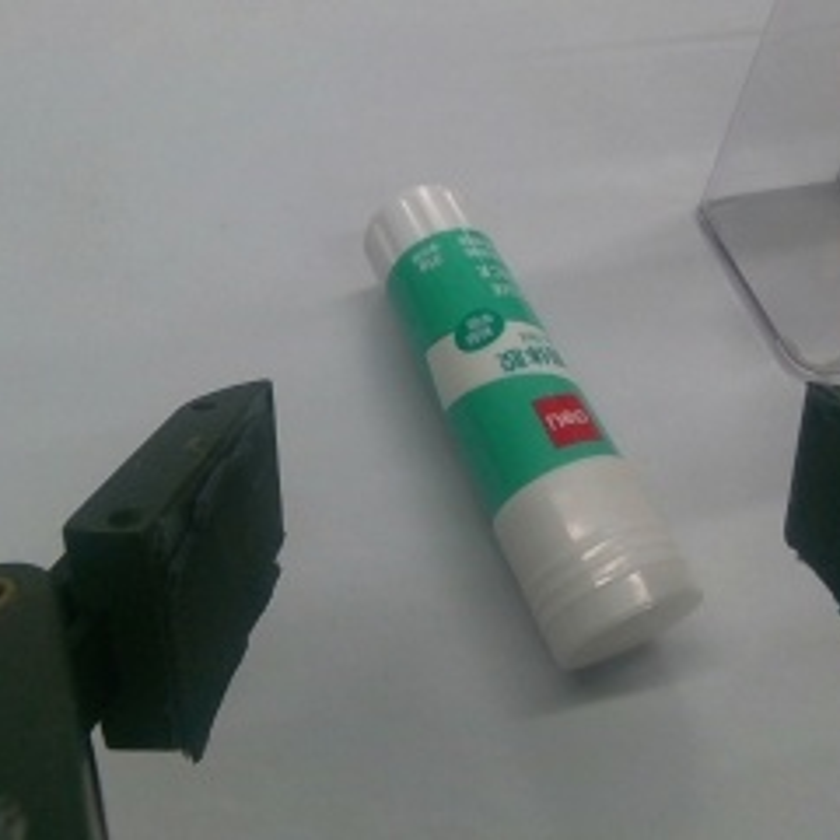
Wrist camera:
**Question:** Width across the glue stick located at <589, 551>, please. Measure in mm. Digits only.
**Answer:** 23

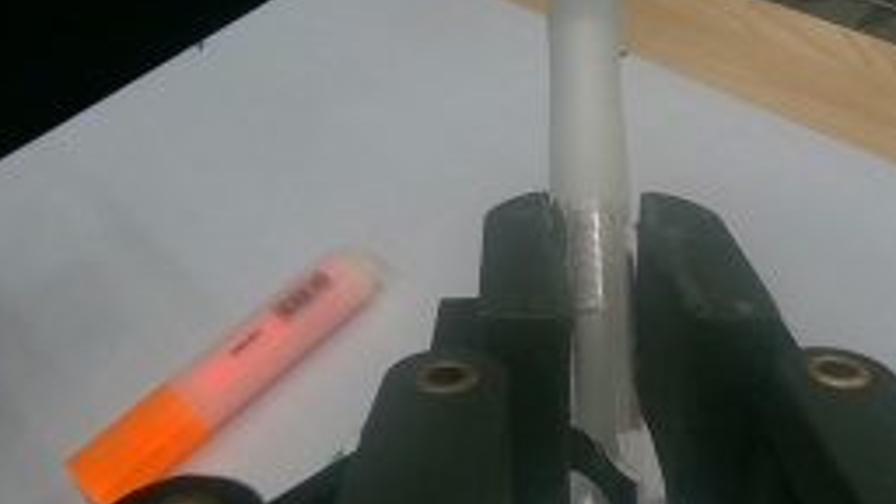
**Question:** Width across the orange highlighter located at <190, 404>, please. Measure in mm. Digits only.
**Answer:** 21

